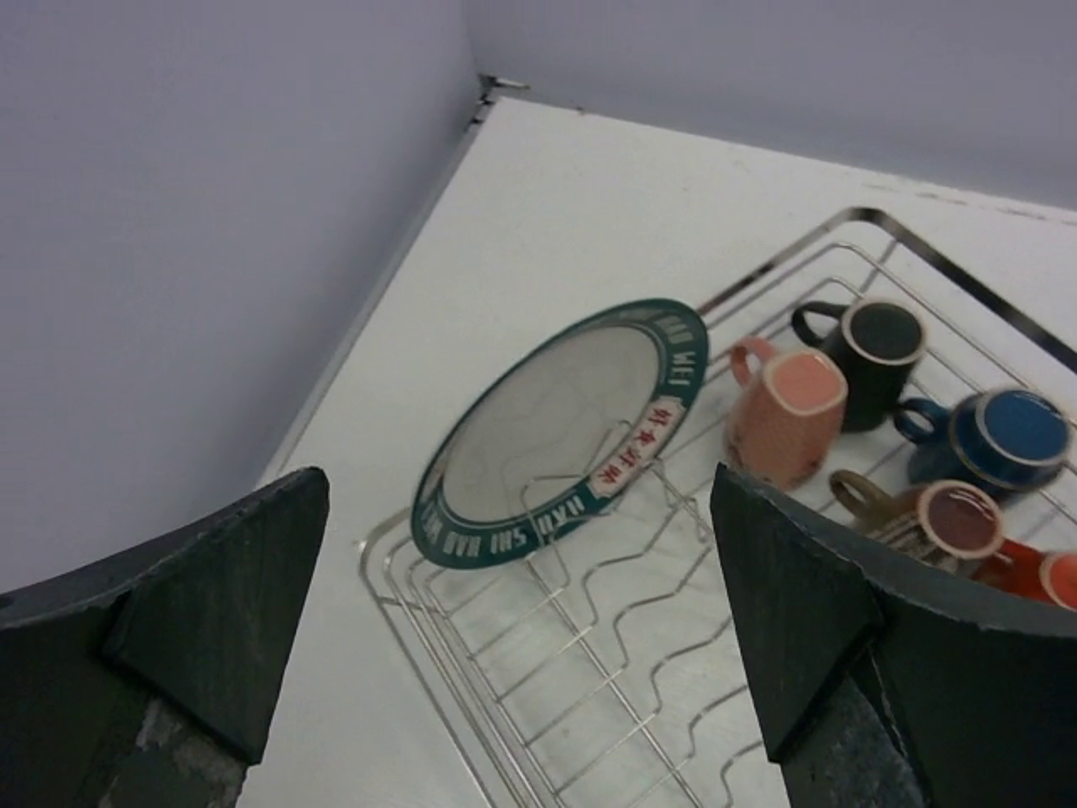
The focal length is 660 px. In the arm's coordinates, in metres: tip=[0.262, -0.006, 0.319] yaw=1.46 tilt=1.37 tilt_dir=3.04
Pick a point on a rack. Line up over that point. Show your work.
Rack: pixel (578, 665)
Where the gripper would land: (563, 690)
Offset right in the image ≈ 0.009 m
Offset up in the image ≈ 0.014 m
Image right, in the arm's axes = (cos(yaw), sin(yaw)) = (cos(1.46), sin(1.46)) = (0.111, 0.994)
Image up, in the arm's axes = (-sin(yaw), cos(yaw)) = (-0.994, 0.111)
Move = offset right × image right + offset up × image up = 0.009 × (0.111, 0.994) + 0.014 × (-0.994, 0.111) = (-0.013, 0.010) m
New position = tip + move = (0.262, -0.006) + (-0.013, 0.010) = (0.249, 0.004) m
Distance to move = √((-0.013)² + 0.010²) = 0.016 m
Already lined up (within 0.02 m)? 0.016 < 0.02, so yes
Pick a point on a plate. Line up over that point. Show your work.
Plate: pixel (551, 445)
Where the gripper would land: (563, 690)
Offset right in the image ≈ -0.002 m
Offset up in the image ≈ 0.127 m
Image right, in the arm's axes = (cos(yaw), sin(yaw)) = (cos(1.46), sin(1.46)) = (0.111, 0.994)
Image up, in the arm's axes = (-sin(yaw), cos(yaw)) = (-0.994, 0.111)
Move = offset right × image right + offset up × image up = -0.002 × (0.111, 0.994) + 0.127 × (-0.994, 0.111) = (-0.126, 0.012) m
New position = tip + move = (0.262, -0.006) + (-0.126, 0.012) = (0.136, 0.006) m
Distance to move = √((-0.126)² + 0.012²) = 0.127 m
Already lined up (within 0.02 m)? 0.127 ≥ 0.02, so no
